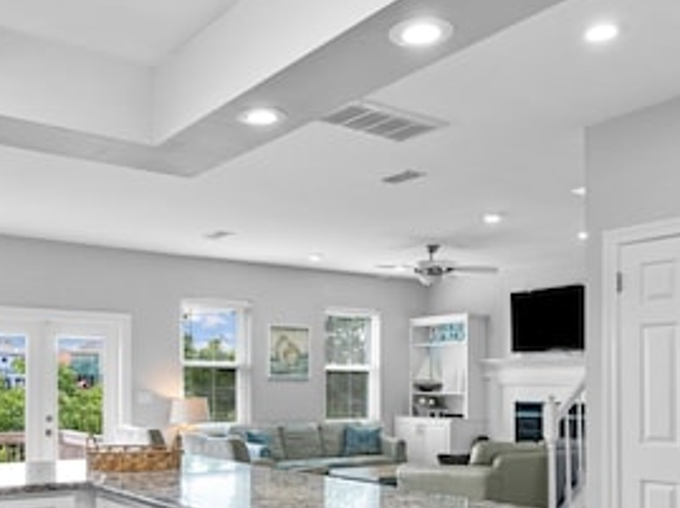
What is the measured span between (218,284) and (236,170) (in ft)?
12.1

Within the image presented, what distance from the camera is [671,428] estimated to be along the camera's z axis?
3791mm

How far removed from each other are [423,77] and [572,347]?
5684 millimetres

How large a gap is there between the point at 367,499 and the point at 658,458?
1.93m

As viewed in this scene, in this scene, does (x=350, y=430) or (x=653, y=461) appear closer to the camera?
(x=653, y=461)

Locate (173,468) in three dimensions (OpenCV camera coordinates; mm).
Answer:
(-717, 920, 3285)

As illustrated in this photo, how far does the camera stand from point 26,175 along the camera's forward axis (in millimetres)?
5315

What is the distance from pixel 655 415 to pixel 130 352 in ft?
18.1

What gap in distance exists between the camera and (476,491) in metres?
5.45

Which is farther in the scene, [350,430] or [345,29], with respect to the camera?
[350,430]

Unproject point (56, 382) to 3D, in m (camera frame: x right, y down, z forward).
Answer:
(-2.74, 1.25, 7.46)

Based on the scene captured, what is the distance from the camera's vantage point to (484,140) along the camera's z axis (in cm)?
469

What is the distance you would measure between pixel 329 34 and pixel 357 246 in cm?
543

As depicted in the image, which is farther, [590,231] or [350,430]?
[350,430]

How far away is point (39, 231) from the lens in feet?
23.4

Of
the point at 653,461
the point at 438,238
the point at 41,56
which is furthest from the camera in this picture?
the point at 438,238

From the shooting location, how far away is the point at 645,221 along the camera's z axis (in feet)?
13.2

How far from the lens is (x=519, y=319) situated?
369 inches

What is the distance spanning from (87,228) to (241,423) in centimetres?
300

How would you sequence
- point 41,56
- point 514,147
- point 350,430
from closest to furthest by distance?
point 41,56
point 514,147
point 350,430

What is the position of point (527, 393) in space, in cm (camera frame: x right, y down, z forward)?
(217, 165, 936)

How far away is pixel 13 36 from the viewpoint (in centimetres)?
318

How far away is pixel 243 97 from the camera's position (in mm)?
3001
